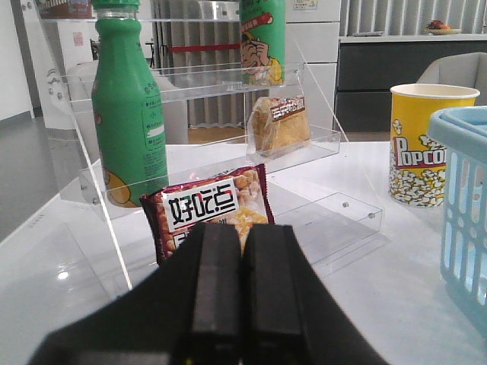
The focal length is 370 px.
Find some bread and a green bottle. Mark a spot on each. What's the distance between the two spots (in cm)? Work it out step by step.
Bread: at (279, 124), depth ≈ 48.8 cm
Green bottle: at (130, 114), depth ≈ 35.3 cm
Offset in the image plane ≈ 15.4 cm
Depth offset = 48.8 - 35.3 = 13.5 cm
Straight-line distance = √(offset in the image plane² + depth offset²) = √(15.4² + 13.5²) = 20.5 cm
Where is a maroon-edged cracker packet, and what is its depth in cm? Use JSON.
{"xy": [214, 209], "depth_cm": 37.8}
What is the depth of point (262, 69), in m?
0.527
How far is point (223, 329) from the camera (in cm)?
7.1
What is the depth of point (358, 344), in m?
0.069
